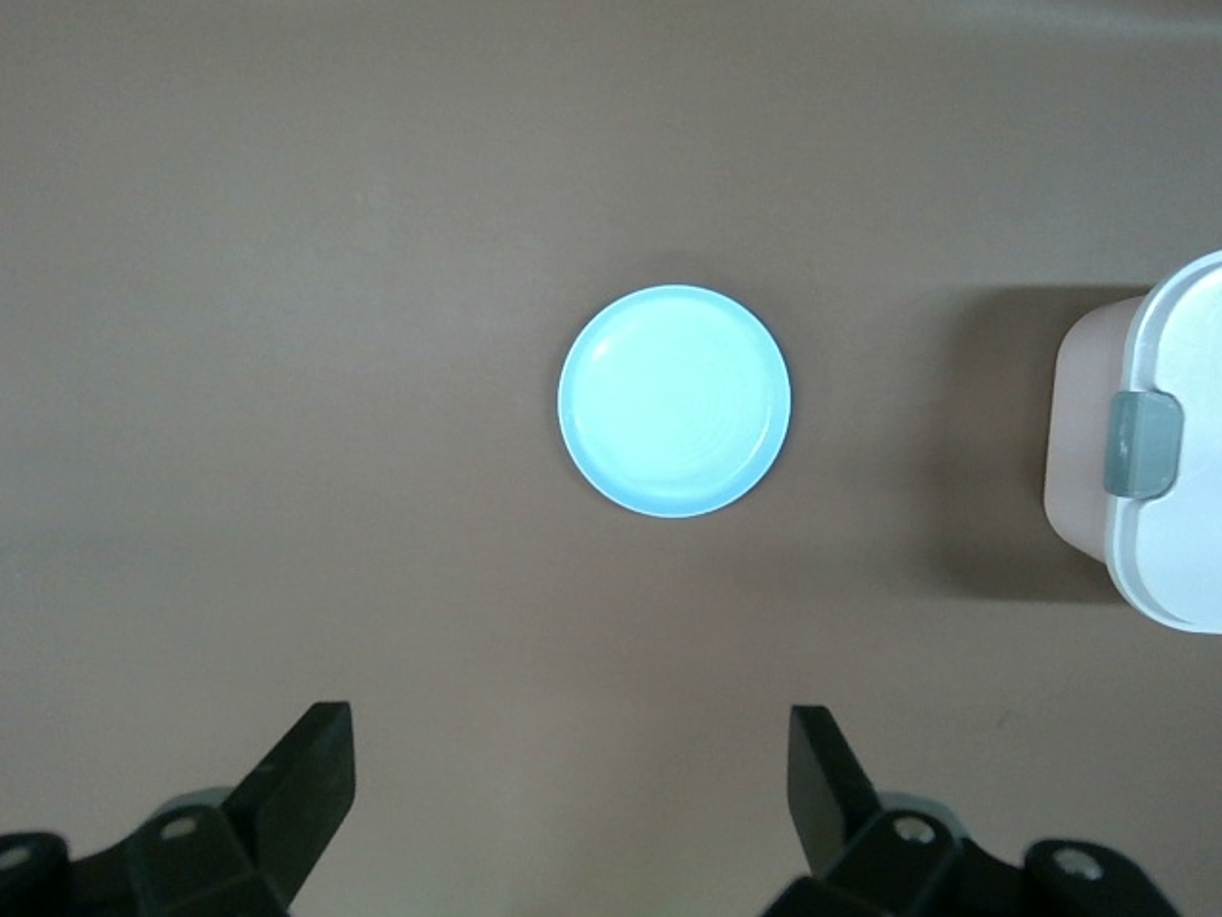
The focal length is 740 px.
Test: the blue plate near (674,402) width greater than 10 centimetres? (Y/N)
Y
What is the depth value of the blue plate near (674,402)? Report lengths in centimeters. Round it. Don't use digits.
sixty centimetres
